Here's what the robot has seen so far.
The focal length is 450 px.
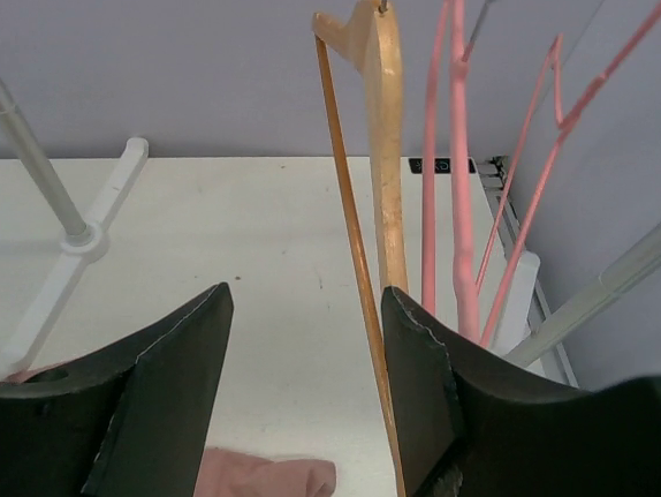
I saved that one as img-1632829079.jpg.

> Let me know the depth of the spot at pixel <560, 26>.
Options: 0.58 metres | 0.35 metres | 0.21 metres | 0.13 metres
0.58 metres
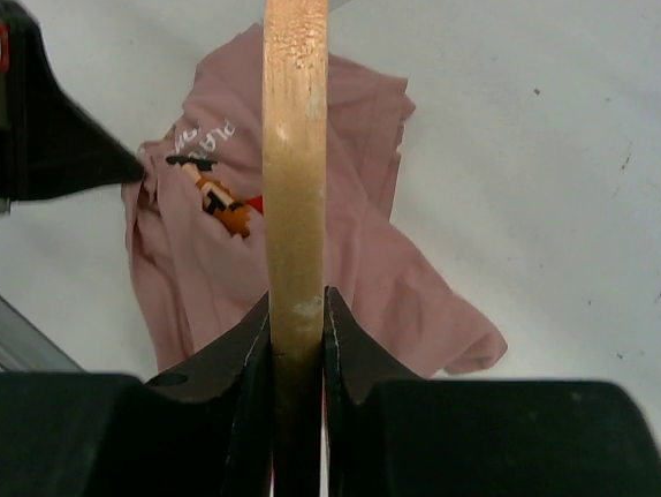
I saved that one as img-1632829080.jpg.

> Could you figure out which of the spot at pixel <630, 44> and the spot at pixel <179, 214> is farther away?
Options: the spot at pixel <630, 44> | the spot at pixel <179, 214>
the spot at pixel <630, 44>
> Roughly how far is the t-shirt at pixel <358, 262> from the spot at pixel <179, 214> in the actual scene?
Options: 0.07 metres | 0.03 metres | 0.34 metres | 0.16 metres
0.16 metres
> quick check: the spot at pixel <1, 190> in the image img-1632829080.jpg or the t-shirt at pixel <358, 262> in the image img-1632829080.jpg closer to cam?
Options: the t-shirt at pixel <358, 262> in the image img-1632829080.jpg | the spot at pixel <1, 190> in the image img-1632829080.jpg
the spot at pixel <1, 190> in the image img-1632829080.jpg
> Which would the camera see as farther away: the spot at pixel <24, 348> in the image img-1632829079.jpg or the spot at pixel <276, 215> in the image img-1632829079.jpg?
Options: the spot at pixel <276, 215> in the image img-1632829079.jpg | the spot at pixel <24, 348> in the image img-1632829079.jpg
the spot at pixel <276, 215> in the image img-1632829079.jpg
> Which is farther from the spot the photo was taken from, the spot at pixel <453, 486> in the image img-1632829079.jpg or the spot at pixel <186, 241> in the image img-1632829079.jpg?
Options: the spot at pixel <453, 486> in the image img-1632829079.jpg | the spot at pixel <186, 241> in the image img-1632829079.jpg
the spot at pixel <186, 241> in the image img-1632829079.jpg
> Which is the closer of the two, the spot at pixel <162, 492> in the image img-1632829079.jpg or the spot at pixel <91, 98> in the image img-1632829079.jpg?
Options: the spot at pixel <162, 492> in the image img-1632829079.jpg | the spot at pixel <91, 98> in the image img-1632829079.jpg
the spot at pixel <162, 492> in the image img-1632829079.jpg
